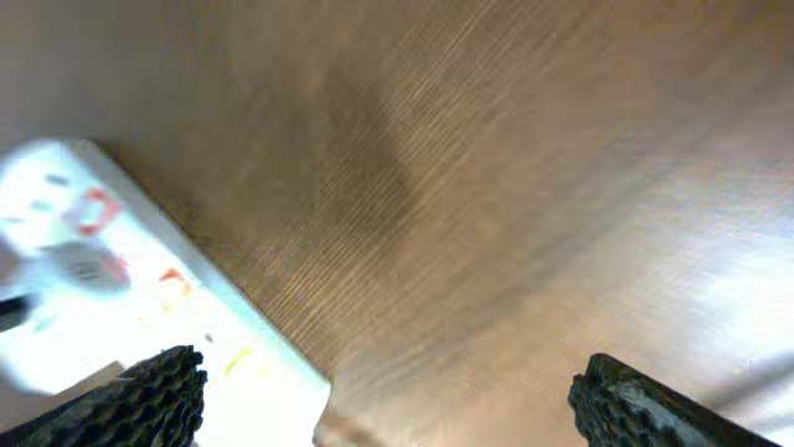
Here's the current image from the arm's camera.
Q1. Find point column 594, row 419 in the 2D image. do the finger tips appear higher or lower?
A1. Higher.

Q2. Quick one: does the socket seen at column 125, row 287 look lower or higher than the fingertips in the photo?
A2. Higher.

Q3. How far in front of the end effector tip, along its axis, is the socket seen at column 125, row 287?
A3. About 85 millimeters.

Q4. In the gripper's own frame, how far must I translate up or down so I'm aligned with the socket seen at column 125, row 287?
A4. 35 millimeters down.

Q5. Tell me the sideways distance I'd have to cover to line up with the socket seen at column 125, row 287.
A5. 126 millimeters left.

